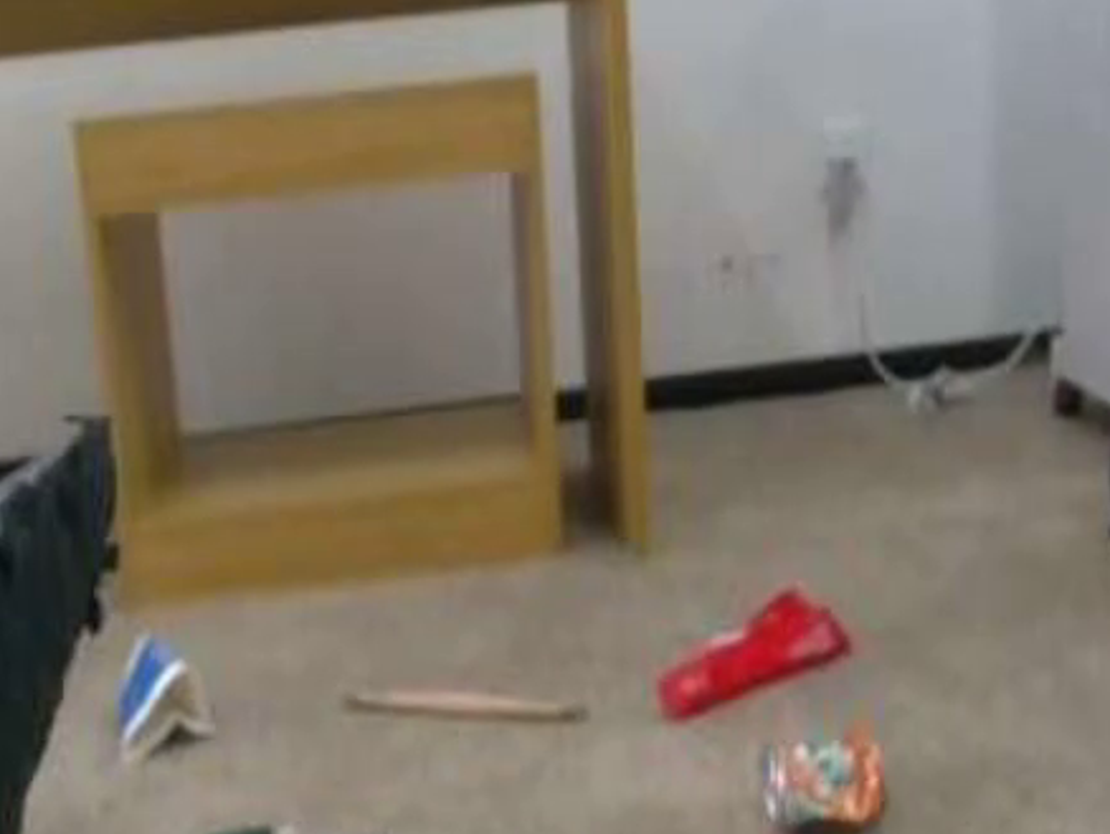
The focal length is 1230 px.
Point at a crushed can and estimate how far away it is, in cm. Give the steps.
Position in the image: (827, 784)
Edges: (764, 785), (883, 785)
Size in pixels = 883 - 764 = 119 px
Actual size ≈ 9.9 cm
Distance = focal length · actual size / size in pixels = 1230 · 9.9 / 119 = 102.3 cm
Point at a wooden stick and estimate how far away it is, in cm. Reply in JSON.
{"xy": [462, 708], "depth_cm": 126.7}
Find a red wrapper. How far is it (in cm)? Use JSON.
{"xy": [753, 655], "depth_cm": 126.3}
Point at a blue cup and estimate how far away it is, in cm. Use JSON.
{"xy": [160, 693], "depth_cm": 124.8}
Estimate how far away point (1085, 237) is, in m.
1.900
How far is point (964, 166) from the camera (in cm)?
226.4
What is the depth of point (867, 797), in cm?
101.1
